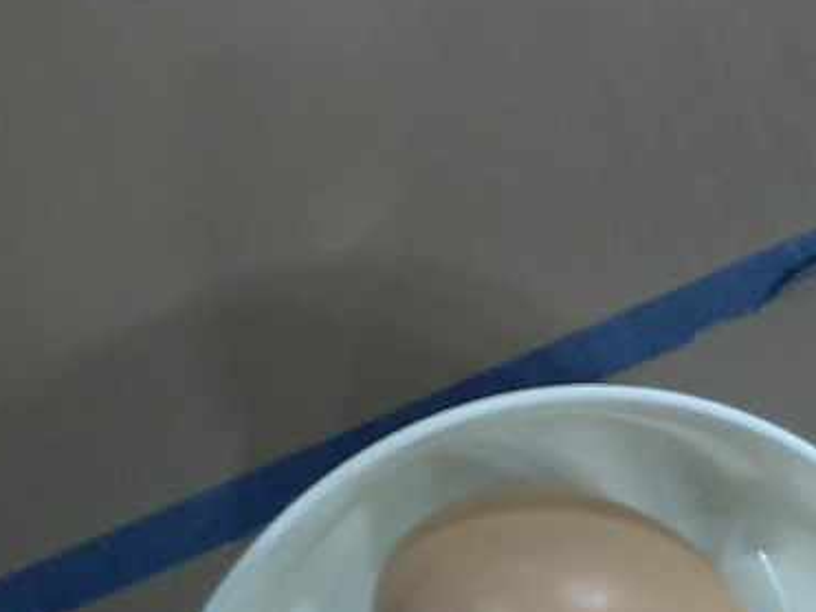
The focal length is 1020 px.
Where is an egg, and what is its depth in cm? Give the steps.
Location: (524, 584)
Endpoints: (377, 584), (729, 584)
Span in the image = 729 - 377 = 352 px
Real span ≈ 5.4 cm
Depth = focal length × real span / span in the image = 1020 × 5.4 / 352 = 15.6 cm
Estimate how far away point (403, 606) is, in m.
0.15
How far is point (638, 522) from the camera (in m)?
0.16
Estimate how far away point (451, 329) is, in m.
0.19
